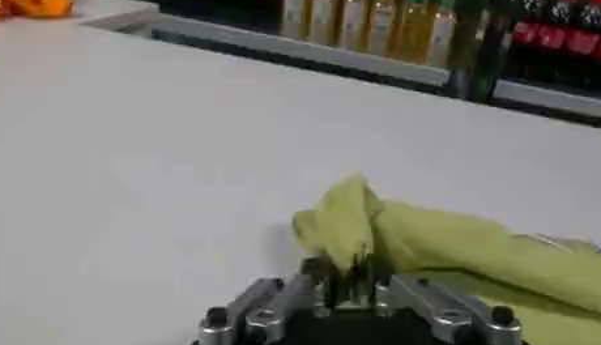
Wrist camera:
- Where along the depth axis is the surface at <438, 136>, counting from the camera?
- 16.9 inches
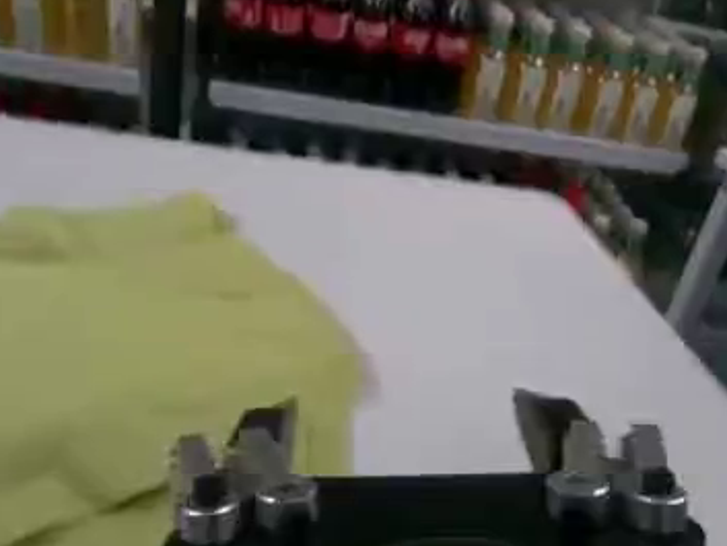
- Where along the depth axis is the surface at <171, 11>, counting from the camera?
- 40.4 inches
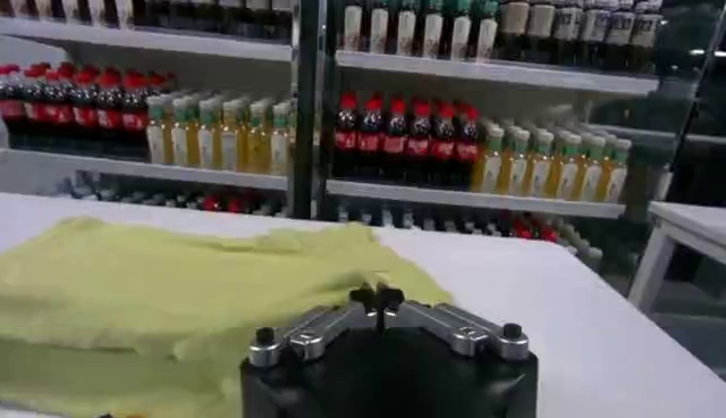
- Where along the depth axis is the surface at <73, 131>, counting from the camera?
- 43.5 inches
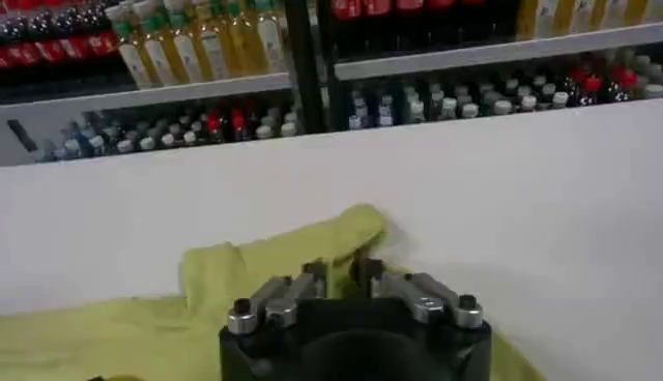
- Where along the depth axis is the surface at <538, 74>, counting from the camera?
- 34.5 inches
